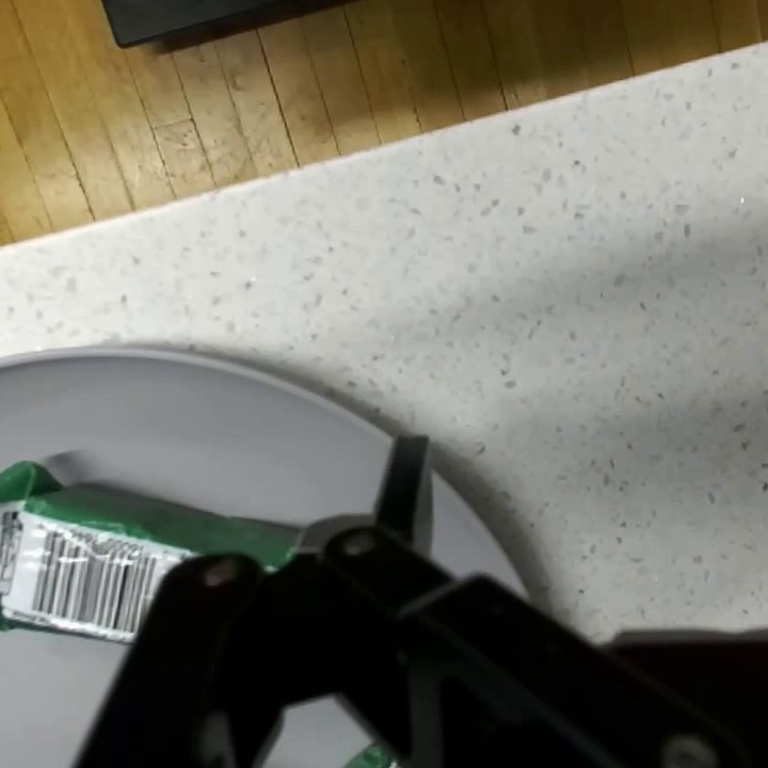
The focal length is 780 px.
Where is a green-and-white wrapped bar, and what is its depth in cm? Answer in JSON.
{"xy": [98, 577], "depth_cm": 22.9}
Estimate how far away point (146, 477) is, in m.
0.243
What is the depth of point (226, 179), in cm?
108.8
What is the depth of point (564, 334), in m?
0.240
